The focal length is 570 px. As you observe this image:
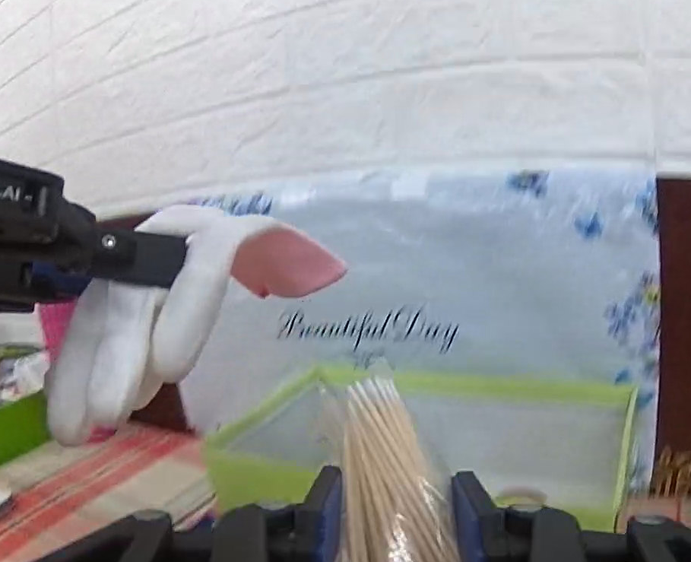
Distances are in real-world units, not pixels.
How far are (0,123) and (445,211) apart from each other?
2.436 ft

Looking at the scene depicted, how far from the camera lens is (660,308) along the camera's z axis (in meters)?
0.352

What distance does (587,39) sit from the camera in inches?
14.17

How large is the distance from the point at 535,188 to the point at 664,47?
0.147 m

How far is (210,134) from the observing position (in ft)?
1.792

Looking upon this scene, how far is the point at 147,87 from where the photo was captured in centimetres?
57.7

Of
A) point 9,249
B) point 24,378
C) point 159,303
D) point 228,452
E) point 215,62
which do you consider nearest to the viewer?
point 9,249

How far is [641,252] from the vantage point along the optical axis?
352 mm

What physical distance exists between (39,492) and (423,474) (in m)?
0.528

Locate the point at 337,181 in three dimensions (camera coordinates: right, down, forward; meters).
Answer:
(-0.008, -0.085, 0.477)

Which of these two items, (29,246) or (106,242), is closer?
(29,246)

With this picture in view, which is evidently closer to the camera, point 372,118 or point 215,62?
point 372,118

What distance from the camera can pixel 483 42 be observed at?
399 millimetres

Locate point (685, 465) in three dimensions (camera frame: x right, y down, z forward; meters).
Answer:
(0.259, 0.136, 0.358)

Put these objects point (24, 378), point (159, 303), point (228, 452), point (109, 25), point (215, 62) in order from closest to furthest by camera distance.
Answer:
point (159, 303)
point (228, 452)
point (215, 62)
point (109, 25)
point (24, 378)

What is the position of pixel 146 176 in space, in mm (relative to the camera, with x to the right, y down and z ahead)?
(-224, -120, 604)

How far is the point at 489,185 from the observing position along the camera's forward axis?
40.1cm

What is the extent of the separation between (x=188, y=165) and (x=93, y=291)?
384 mm

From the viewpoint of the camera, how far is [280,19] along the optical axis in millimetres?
481

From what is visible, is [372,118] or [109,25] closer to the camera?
[372,118]

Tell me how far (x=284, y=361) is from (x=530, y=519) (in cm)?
44.3

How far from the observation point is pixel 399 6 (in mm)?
425

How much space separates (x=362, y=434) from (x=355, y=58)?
0.388 m
